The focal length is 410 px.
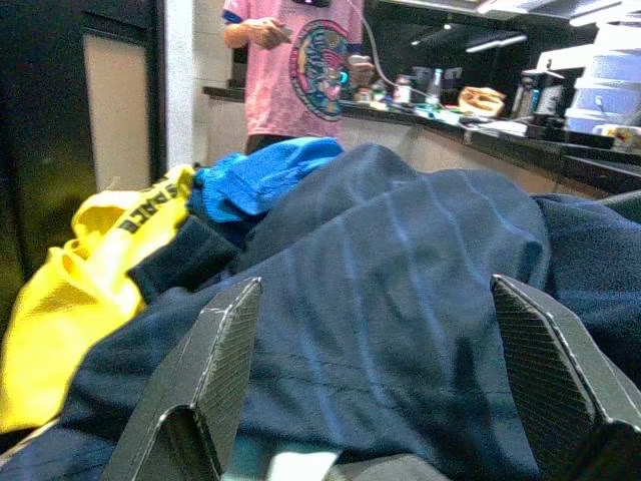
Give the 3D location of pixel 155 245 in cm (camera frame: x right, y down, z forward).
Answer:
(-13.5, 0.4, 32.4)

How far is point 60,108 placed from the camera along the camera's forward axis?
0.297 m

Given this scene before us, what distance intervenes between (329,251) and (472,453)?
79 mm

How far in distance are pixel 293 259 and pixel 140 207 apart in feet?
0.757

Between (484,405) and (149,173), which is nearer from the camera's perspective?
(484,405)

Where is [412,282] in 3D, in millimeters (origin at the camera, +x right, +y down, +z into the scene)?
(29, 14, 138)

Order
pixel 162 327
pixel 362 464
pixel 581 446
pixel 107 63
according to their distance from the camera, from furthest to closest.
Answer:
pixel 107 63 → pixel 162 327 → pixel 362 464 → pixel 581 446

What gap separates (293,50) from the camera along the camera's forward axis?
4.377ft

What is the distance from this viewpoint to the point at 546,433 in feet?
0.259

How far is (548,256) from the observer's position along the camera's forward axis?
0.159 m

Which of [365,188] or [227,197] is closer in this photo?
[365,188]

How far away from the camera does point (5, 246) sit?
24.3 cm

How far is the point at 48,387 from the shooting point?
207 mm

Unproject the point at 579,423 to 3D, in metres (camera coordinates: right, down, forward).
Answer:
(0.043, 0.031, 0.069)

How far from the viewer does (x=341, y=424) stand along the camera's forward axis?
0.114 metres

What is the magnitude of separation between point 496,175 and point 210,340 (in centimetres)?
16.5

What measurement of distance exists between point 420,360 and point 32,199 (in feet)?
0.923

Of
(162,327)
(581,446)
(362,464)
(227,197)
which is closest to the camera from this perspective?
(581,446)

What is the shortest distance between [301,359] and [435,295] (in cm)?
4.8

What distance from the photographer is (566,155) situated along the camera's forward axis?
915 mm

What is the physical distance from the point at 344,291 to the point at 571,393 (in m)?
0.077

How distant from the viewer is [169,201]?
35.2 cm
